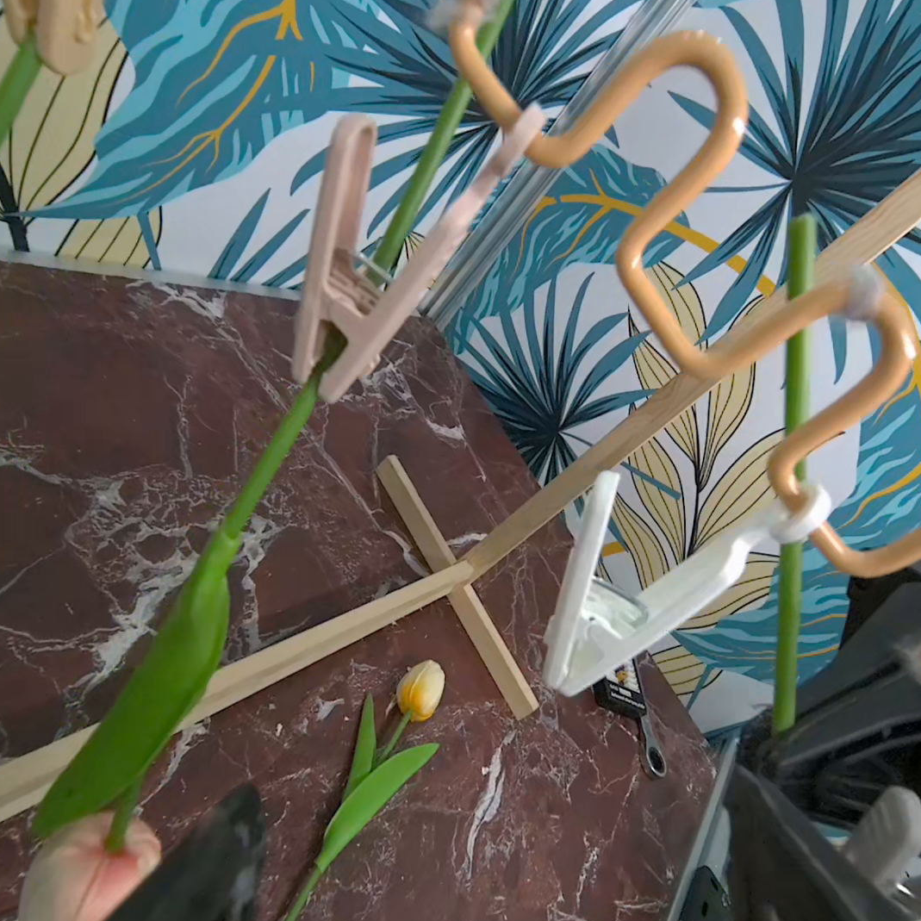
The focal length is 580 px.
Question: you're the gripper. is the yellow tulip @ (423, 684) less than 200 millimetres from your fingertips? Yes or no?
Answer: No.

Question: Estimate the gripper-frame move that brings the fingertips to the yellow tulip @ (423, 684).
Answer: Left by 59 millimetres, down by 255 millimetres and forward by 275 millimetres.

